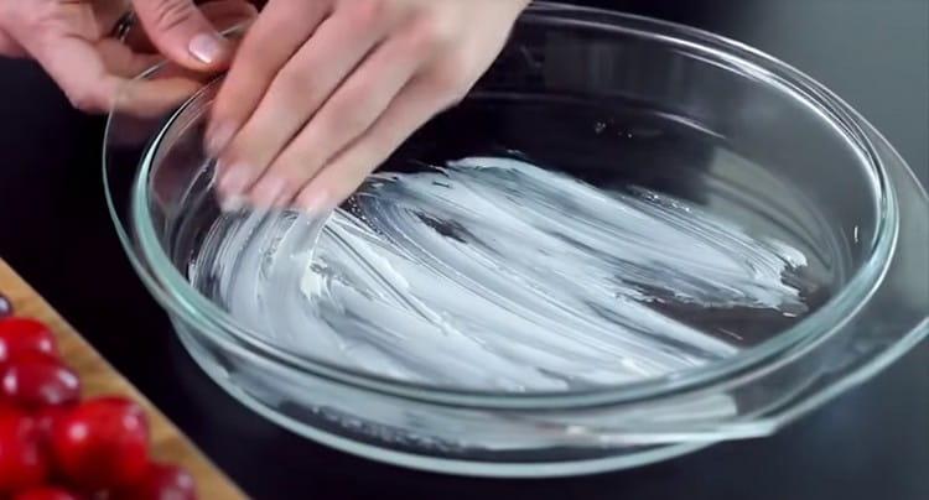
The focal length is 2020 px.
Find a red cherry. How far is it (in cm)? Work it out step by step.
Position in the image: (102, 443)
Opposite edges: (55, 456), (148, 432)
Size in pixels = √((148 - 55)² + (456 - 432)²) = 96 px
Physical size ≈ 2.4 cm
Distance = focal length · physical size / size in pixels = 2020 · 2.4 / 96 = 50.5 cm
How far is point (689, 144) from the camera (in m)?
0.682
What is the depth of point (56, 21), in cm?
67.4
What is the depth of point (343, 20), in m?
0.616
